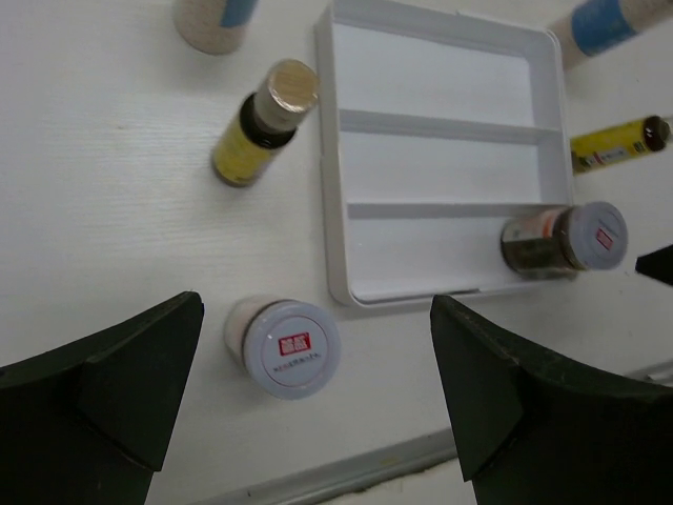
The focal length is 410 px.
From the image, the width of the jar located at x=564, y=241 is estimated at 7cm.
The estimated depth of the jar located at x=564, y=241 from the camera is 36cm.
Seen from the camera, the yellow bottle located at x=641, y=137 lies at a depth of 39cm.
